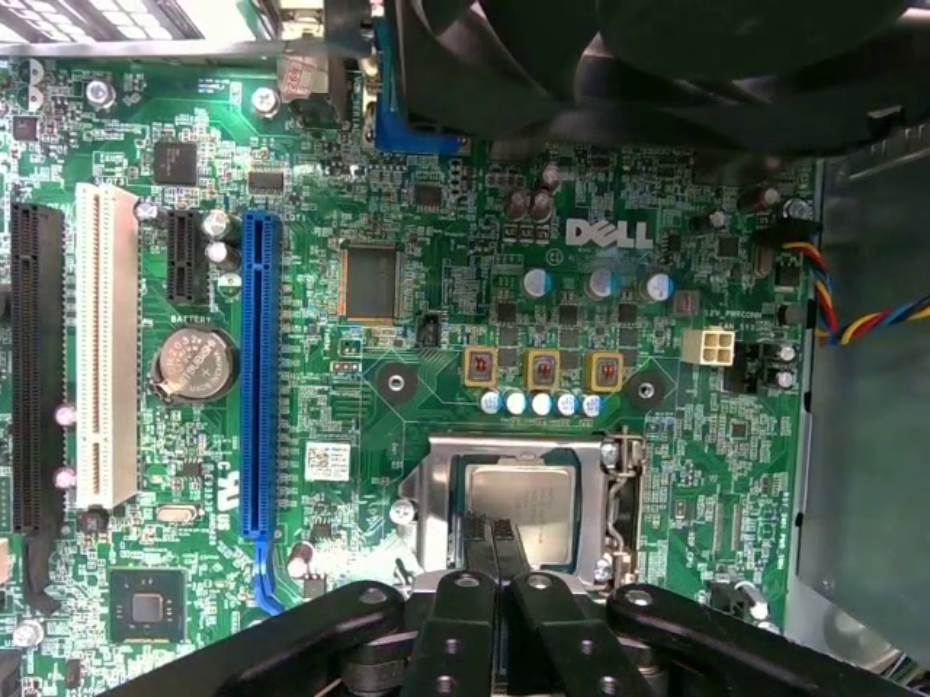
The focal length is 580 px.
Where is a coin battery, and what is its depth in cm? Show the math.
Pixel: (192, 363)
Opposite edges: (154, 363), (237, 363)
Span in pixels = 237 - 154 = 83 px
Physical span ≈ 2.3 cm
Depth = focal length · physical span / span in pixels = 580 · 2.3 / 83 = 16.1 cm
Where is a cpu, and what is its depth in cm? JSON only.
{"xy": [548, 501], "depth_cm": 16.9}
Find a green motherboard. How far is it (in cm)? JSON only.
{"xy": [438, 392], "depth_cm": 17.1}
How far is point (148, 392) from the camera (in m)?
0.166
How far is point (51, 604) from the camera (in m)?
0.156
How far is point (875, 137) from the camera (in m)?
0.108
